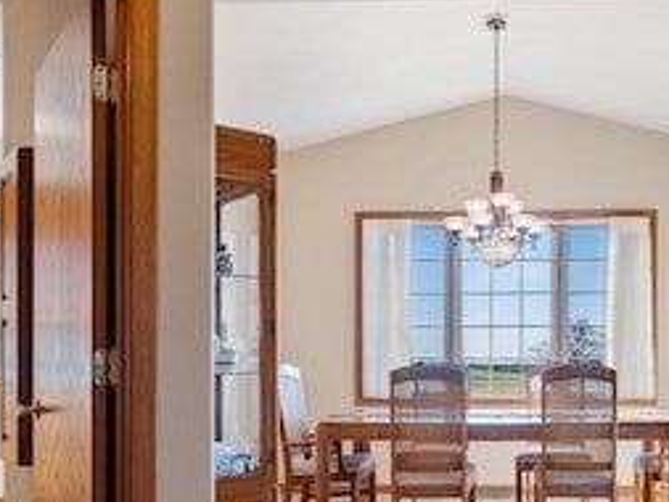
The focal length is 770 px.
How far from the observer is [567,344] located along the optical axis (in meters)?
6.06

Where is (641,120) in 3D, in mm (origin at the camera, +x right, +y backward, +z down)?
(2435, -5954, -1050)

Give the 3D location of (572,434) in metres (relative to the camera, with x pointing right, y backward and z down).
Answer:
(1.29, -3.95, 0.99)

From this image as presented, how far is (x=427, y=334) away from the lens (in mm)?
6379

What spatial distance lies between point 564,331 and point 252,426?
155 inches

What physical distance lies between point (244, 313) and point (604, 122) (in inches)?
171

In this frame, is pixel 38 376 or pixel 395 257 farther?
pixel 395 257

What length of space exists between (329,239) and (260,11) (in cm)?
243

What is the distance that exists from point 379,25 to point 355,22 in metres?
0.16

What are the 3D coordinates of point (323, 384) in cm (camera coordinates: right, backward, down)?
(-6, -646, 112)

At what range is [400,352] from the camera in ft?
20.8

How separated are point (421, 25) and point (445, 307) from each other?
2.36m

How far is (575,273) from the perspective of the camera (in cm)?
614

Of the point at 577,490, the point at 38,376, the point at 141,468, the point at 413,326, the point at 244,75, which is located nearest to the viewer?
the point at 141,468

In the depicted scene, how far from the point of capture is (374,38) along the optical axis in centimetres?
501

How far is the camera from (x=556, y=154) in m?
6.25

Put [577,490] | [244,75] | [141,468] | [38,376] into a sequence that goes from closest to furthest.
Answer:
[141,468] → [38,376] → [577,490] → [244,75]

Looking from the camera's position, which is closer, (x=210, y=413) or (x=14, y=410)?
(x=210, y=413)

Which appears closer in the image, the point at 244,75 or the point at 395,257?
the point at 244,75

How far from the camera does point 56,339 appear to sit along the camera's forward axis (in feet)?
7.89

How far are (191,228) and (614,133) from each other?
4.90 meters

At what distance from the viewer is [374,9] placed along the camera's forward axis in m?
4.65

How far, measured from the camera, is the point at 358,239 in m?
6.55
